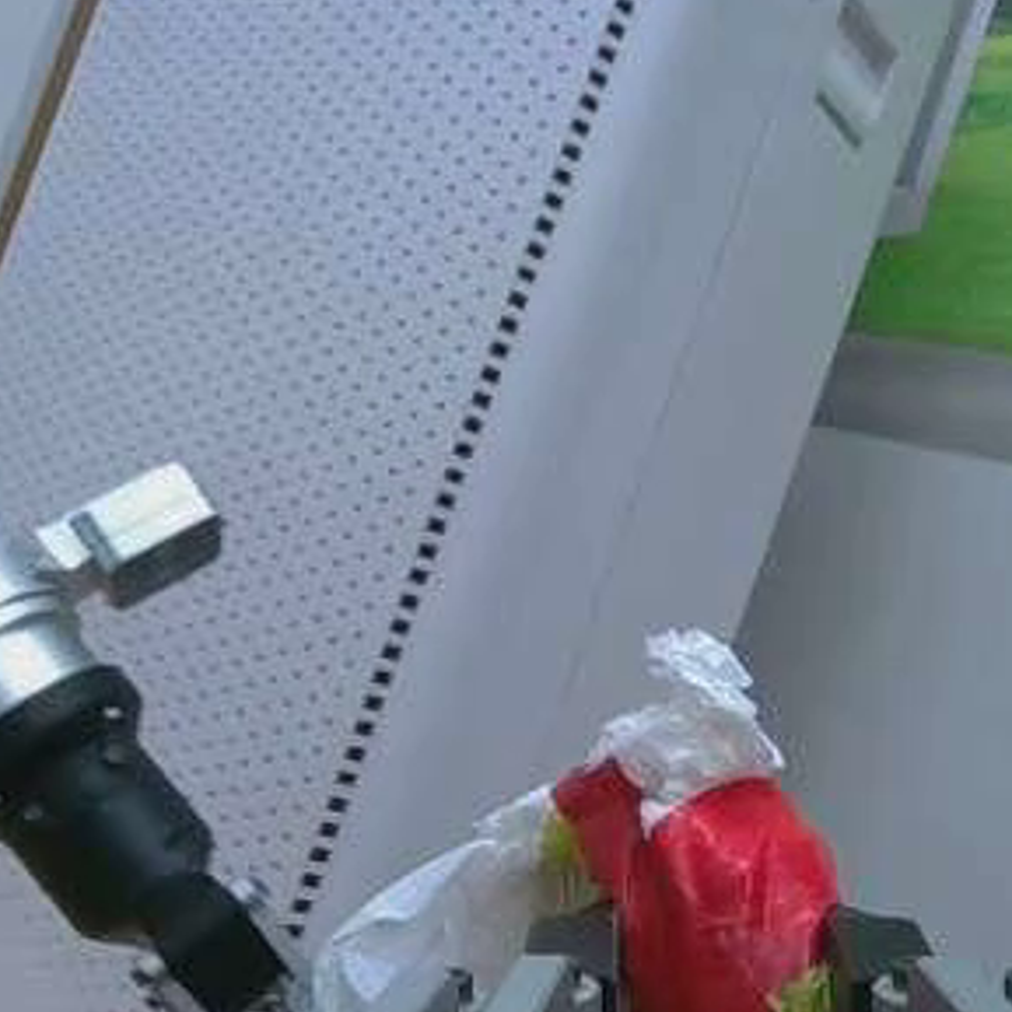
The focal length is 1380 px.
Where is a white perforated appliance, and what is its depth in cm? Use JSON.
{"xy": [463, 176], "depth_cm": 75.3}
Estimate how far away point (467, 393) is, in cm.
71.6
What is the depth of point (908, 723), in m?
1.073
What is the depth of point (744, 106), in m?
0.777
